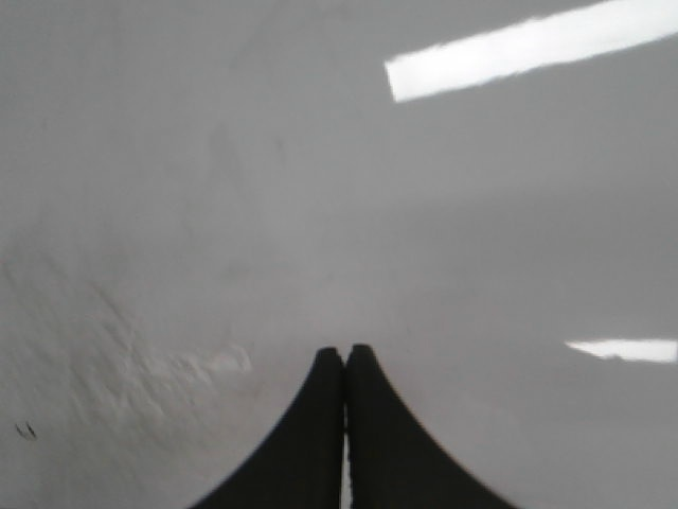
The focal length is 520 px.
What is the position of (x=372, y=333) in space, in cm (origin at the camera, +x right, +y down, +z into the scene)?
(1.4, 4.4, 25.0)

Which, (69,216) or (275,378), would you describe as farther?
(69,216)

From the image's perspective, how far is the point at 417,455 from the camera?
0.07m

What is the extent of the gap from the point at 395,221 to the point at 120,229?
0.547 feet

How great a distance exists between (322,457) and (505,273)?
177 mm

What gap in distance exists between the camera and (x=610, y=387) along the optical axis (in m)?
0.21

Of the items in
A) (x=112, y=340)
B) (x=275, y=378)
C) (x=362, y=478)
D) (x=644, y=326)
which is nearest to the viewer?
(x=362, y=478)

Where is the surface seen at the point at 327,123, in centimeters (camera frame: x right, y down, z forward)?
(-0.8, -6.2, 26.9)

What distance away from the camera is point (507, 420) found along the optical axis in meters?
0.23

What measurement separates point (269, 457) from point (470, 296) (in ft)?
0.58

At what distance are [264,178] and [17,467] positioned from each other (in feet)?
0.77

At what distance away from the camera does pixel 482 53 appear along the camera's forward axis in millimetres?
246

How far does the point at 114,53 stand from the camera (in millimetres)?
322

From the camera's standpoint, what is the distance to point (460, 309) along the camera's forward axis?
0.780ft

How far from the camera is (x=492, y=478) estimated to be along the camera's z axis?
0.23 meters

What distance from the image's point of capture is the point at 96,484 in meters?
0.30

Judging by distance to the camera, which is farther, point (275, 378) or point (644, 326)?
point (275, 378)

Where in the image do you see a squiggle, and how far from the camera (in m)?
[25,432], 0.316 m
